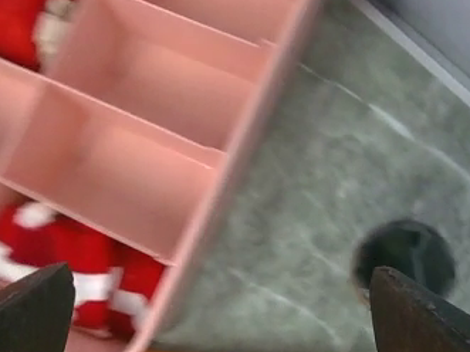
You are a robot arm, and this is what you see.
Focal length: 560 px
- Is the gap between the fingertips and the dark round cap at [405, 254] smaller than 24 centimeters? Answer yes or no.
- Yes.
